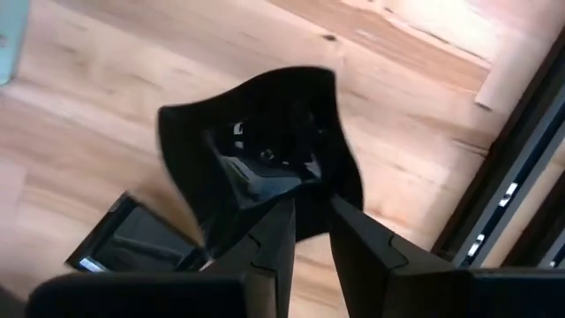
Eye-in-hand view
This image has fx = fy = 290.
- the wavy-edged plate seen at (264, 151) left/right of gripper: Left.
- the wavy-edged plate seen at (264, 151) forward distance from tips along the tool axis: 62 millimetres.
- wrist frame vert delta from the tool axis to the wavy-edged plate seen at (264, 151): 1 millimetre up.
